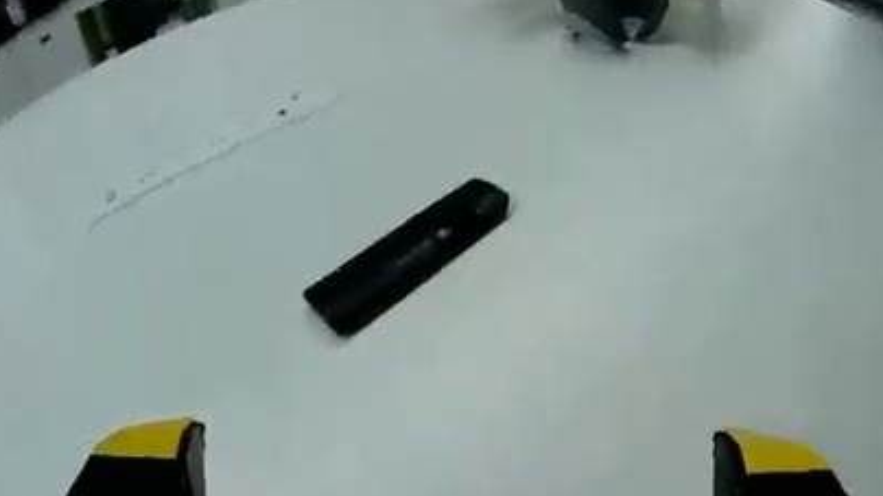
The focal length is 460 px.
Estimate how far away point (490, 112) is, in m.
0.436
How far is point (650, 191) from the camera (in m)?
0.343
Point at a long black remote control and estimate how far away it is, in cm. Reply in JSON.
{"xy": [350, 296], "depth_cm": 26.3}
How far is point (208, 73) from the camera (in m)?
0.562
